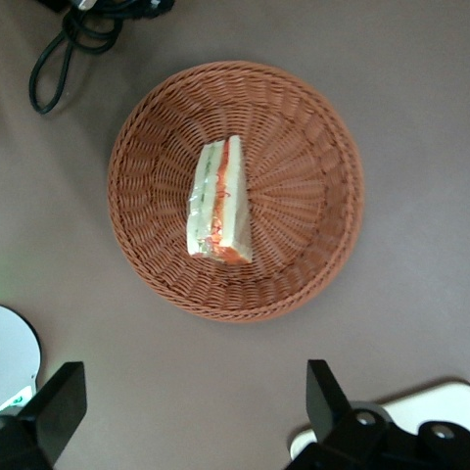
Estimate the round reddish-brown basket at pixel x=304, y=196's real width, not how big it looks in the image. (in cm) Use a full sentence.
Measured across, the round reddish-brown basket at pixel x=304, y=196 comes to 29.3 centimetres.
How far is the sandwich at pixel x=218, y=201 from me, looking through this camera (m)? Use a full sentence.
The camera sees the sandwich at pixel x=218, y=201 at a depth of 0.392 metres.
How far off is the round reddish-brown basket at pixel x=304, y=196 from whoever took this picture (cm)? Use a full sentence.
The range from the camera to the round reddish-brown basket at pixel x=304, y=196 is 45.6 centimetres.
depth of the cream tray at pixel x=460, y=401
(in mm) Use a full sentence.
From the lens, the cream tray at pixel x=460, y=401 is about 487 millimetres away.
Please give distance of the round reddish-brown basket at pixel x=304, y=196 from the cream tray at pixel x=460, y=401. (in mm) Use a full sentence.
Going straight from the round reddish-brown basket at pixel x=304, y=196 to the cream tray at pixel x=460, y=401 covers 336 millimetres.
